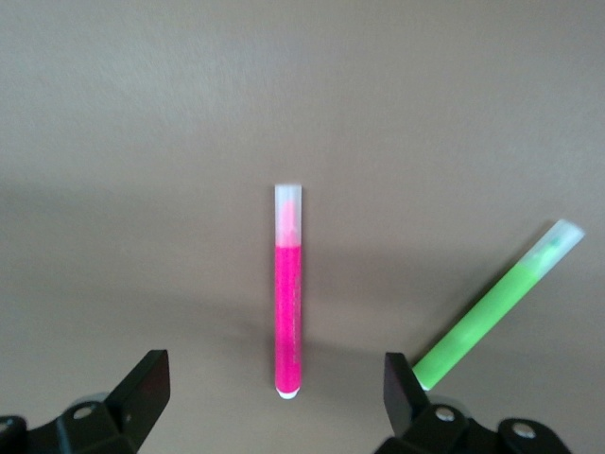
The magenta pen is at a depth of two hundred eleven millimetres.
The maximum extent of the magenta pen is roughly one hundred thirty-one millimetres.
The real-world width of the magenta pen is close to fifteen millimetres.
